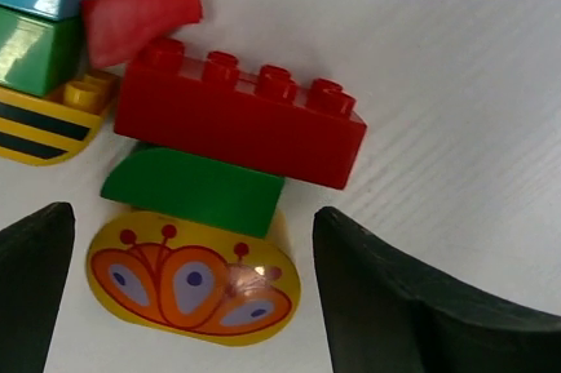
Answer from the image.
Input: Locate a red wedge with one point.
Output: (x=138, y=22)
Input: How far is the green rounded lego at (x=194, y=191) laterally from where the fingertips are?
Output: Right by 0.002 meters
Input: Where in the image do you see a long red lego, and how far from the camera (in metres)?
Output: (x=239, y=112), 0.130 meters
